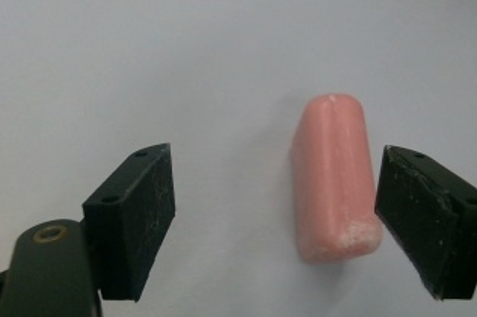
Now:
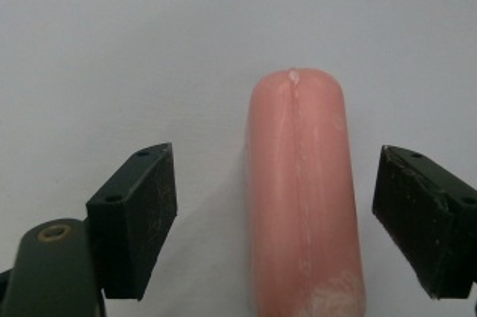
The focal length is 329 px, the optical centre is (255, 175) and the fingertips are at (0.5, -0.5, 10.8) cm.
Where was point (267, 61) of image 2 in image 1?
[304, 91]
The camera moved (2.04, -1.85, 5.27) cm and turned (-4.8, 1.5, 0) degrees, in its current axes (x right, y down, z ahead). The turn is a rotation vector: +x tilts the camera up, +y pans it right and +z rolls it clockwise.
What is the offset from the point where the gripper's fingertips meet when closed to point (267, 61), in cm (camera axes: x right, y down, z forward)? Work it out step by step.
In image 1: (304, 91)
Lens distortion: small
Corrected for the turn = (304, 91) rotated by (4.8, -1.5, 0) degrees = (296, 61)
Parallax in x = 296 - 267 = 29 px
Pixels from centre = 296 - 255 = 41 px
Depth = (focal length * move right - pixels from centre * move ahead) / parallax = (329 * 2.04 - 41 * 5.27) / 29 = (671.16 - 216.07) / 29 = 455.09 / 29 = 15.7 cm
Right of the camera = (x - centre x) * depth / focal length = (267 - 255) * 15.7 / 329 = 0.6 cm
Down from the camera = (y - centre y) * depth / focal length = (61 - 175) * 15.7 / 329 = -5.4 cm
Offset = (right, down, depth) - fingertips = (0.6, -5.4, 15.7) - (0.5, -0.5, 10.8) = (0.1, -4.9, 4.9) cm
Between the fingers? no
